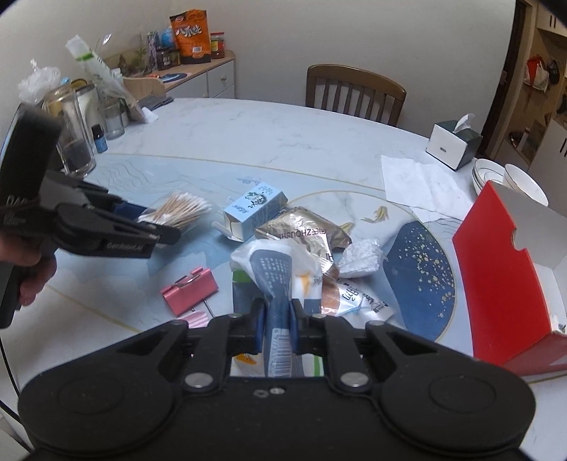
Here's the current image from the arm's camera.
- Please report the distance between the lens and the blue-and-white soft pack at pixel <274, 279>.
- That's 14.0 cm.
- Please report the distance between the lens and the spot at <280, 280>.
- That's 14.1 cm.
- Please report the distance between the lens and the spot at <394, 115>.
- That's 98.2 cm.
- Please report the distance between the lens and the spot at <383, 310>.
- That's 22.5 cm.
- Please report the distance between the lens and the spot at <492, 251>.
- That's 22.2 cm.
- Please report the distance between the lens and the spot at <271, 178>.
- That's 38.5 cm.
